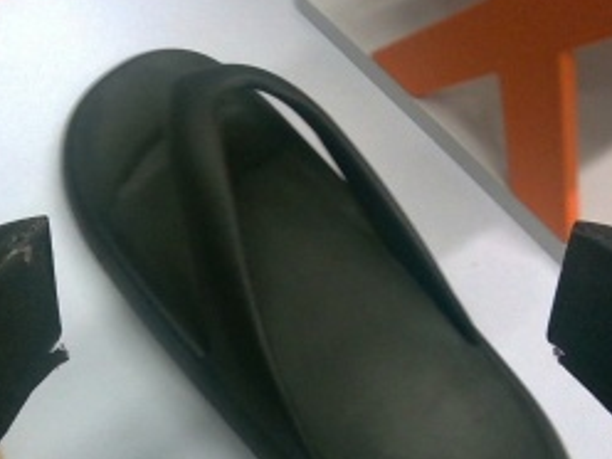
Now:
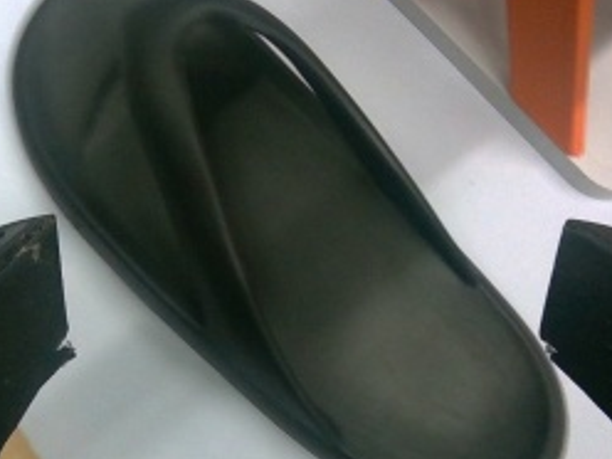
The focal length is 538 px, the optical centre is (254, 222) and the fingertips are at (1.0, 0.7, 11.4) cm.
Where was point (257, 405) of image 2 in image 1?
[255, 452]
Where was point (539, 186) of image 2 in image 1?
[539, 273]
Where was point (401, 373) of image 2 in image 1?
[402, 427]
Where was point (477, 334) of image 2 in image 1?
[480, 393]
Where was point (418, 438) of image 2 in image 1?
out of view
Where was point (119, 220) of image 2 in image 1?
[142, 254]
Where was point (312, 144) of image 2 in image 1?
[326, 209]
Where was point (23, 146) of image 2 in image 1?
[65, 192]
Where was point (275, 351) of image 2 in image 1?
[276, 376]
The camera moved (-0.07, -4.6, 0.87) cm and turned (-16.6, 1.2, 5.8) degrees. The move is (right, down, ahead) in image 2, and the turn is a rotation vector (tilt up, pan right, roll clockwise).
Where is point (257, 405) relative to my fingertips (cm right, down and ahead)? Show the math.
Same point in image 1: (255, 452)
Lens distortion: small
With the camera's turn undone = (255, 452) rotated by (16.6, -1.2, -5.8) degrees = (258, 283)
Disparity in y = 283 − 405 = -122 px
Pixels from centre = 283 − 222 = 61 px
Depth = (focal length × move down − pixels from centre × move ahead) / disparity = (538 × (-4.6) − 61 × 0.87) / (-122) = (-2474.8 − 53.07) / (-122) = -2527.87 / (-122) = 20.7 cm
Right of the camera = (x − centre x) × depth / focal length = (257 − 254) × 20.7 / 538 = 0.1 cm
Down from the camera = (y − centre y) × depth / focal length = (405 − 222) × 20.7 / 538 = 7.0 cm
From the fingertips = (right, down, depth) − fingertips = (0.1, 7.0, 20.7) − (1.0, 0.7, 11.4) = (-0.9, 6.3, 9.3) cm
Between the fingers? no
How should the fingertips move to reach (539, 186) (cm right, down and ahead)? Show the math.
Same point in image 1: (539, 273)
Lens distortion: small
With the camera's turn undone = (539, 273) rotated by (16.6, -1.2, -5.8) degrees = (527, 87)
Disparity in y = 87 − 186 = -99 px
Pixels from centre = 87 − 222 = -135 px
Depth = (focal length × move down − pixels from centre × move ahead) / disparity = (538 × (-4.6) − (-135) × 0.87) / (-99) = (-2474.8 − (-117.45)) / (-99) = -2357.35 / (-99) = 23.8 cm
Right of the camera = (x − centre x) × depth / focal length = (539 − 254) × 23.8 / 538 = 12.6 cm
Down from the camera = (y − centre y) × depth / focal length = (186 − 222) × 23.8 / 538 = -1.6 cm
From the fingertips = (right, down, depth) − fingertips = (12.6, -1.6, 23.8) − (1.0, 0.7, 11.4) = (11.6, -2.3, 12.4) cm
Between the fingers? no
